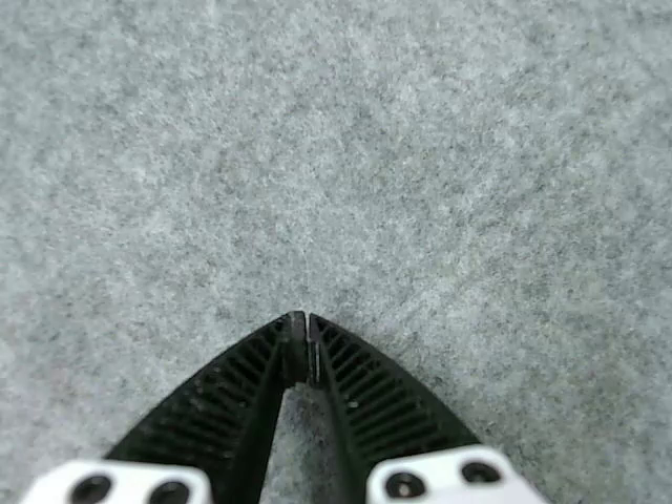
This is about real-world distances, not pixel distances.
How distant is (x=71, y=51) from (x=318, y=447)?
0.13m

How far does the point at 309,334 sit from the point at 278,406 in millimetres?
18

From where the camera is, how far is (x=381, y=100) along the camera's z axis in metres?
0.14

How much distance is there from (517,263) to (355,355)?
0.06 m

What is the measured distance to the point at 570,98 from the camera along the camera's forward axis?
0.14 metres

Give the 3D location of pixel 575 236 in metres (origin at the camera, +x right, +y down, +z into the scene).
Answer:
(0.071, -0.002, 0.134)

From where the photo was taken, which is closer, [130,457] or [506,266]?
[130,457]

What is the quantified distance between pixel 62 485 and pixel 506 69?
0.482ft

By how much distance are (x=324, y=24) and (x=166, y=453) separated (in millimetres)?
123

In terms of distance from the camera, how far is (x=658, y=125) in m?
0.14

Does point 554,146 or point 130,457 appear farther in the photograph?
point 554,146

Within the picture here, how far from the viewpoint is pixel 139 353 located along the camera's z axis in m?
0.13

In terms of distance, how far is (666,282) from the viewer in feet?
0.43

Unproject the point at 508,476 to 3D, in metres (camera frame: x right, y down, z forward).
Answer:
(0.029, 0.035, 0.073)

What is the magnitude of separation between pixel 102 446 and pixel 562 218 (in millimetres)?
138

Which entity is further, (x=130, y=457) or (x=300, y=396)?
(x=300, y=396)

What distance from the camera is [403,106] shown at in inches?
5.53

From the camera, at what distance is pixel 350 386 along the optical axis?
98 millimetres

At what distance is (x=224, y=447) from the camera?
8.2 centimetres

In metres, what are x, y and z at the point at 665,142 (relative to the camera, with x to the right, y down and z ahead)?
(0.100, -0.030, 0.139)

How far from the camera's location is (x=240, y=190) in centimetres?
13.5
